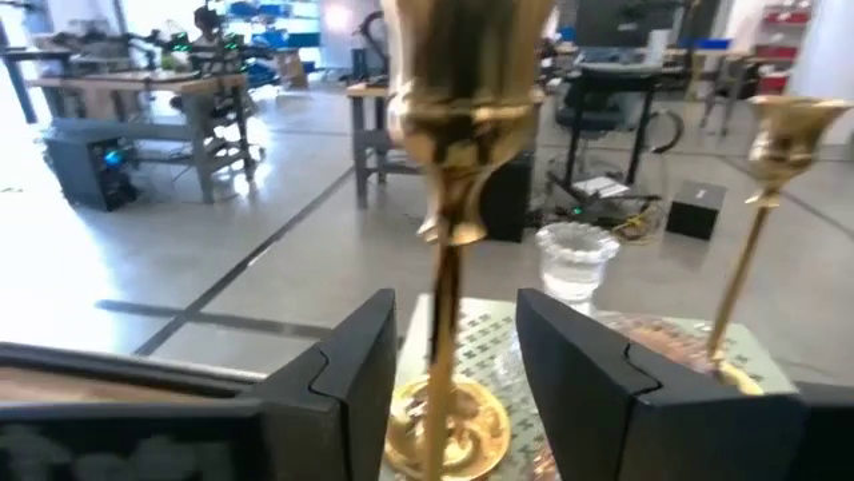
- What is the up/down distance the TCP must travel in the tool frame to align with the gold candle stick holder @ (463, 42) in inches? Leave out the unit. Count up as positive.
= +2.4
